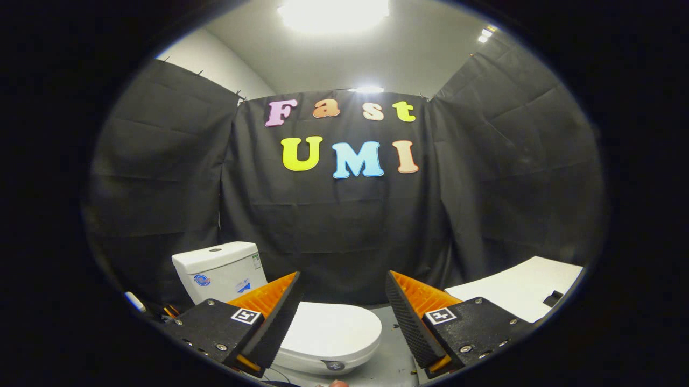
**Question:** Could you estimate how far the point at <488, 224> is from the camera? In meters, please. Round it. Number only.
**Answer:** 0.69

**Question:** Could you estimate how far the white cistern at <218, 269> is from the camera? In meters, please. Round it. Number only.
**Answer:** 0.39

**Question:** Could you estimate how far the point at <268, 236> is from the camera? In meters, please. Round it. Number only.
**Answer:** 1.14

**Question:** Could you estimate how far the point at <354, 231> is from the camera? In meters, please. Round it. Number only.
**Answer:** 1.18

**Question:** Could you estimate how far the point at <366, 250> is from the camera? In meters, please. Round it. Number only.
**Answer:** 1.17

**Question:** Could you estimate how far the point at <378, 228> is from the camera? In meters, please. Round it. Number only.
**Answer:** 1.19

